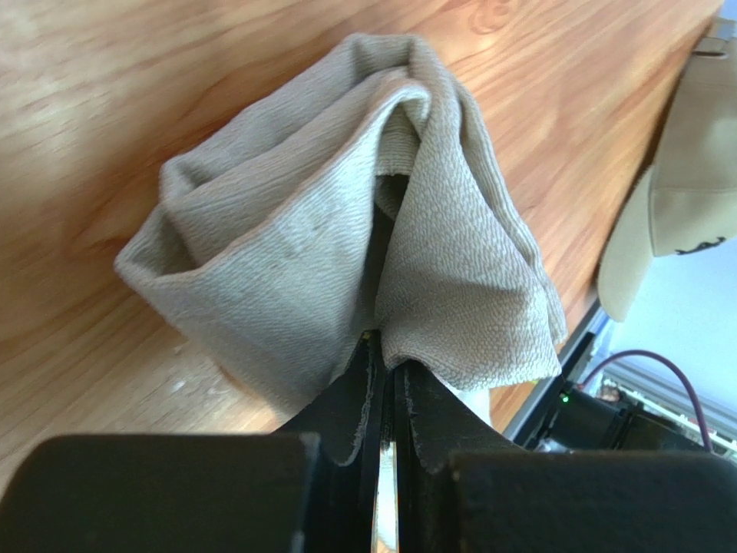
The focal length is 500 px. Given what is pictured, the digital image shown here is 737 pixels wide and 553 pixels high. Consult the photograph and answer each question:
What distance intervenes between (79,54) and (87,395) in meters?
0.065

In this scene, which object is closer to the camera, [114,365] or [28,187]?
[28,187]

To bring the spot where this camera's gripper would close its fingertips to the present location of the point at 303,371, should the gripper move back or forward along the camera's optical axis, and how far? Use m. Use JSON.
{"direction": "back", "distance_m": 0.028}

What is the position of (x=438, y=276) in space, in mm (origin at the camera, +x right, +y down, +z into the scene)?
(17, 0, 119)

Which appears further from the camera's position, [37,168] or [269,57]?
[269,57]

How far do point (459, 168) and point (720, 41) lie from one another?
43.8cm

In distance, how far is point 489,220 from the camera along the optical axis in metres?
0.116

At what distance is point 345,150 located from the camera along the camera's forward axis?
10.1 centimetres

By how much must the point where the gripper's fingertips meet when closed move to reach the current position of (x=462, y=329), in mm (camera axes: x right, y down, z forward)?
(16, -8, -30)

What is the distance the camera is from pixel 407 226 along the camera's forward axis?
11.9cm

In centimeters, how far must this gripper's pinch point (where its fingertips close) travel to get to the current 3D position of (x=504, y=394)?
26.5

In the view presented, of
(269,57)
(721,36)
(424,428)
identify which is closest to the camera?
(424,428)

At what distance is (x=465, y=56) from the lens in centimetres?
15.8

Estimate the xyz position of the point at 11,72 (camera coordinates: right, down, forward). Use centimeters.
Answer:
(-5.1, -2.9, 7.3)

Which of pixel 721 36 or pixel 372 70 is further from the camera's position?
pixel 721 36

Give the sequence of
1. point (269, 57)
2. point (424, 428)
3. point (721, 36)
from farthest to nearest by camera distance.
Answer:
1. point (721, 36)
2. point (269, 57)
3. point (424, 428)

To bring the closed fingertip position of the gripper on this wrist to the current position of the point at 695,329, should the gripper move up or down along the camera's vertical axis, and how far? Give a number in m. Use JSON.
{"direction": "down", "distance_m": 0.055}

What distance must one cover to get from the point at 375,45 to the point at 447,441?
90 millimetres

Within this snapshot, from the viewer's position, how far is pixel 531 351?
0.376ft

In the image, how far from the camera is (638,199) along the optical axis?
0.433m

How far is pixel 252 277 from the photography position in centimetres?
9.9

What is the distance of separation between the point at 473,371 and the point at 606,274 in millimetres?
401

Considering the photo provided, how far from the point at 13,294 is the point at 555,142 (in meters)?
0.236

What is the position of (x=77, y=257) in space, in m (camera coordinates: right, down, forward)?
(-0.051, -0.003, 0.090)

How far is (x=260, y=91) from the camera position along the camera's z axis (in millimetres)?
106

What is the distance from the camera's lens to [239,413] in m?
0.143

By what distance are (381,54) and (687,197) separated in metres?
0.407
